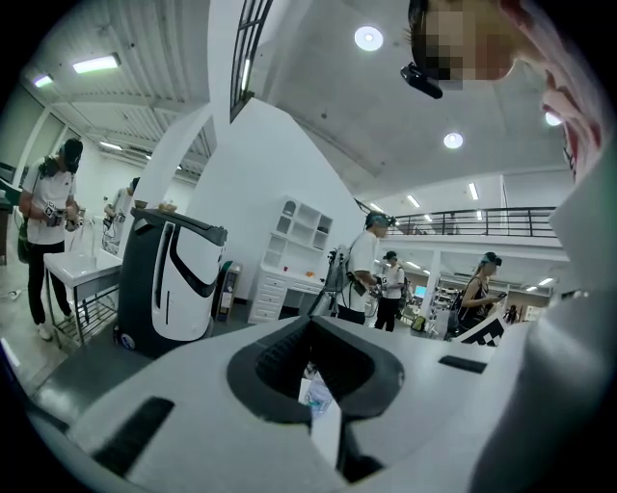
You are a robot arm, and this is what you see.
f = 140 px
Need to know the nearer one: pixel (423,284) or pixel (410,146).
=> Pixel (410,146).
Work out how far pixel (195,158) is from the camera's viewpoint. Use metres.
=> 2.60 m.
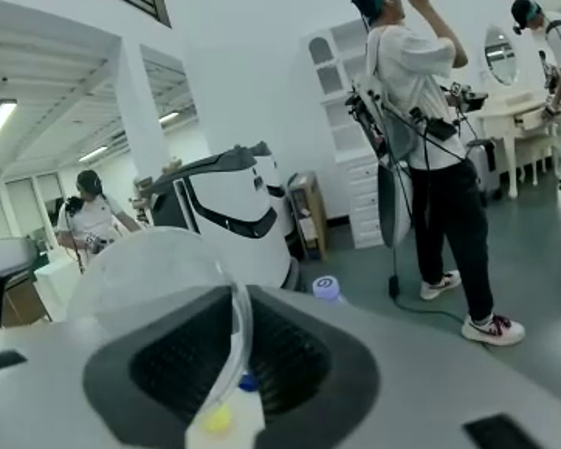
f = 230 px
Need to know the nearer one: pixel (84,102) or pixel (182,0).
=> Pixel (182,0).
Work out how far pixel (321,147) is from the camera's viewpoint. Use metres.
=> 2.16 m.
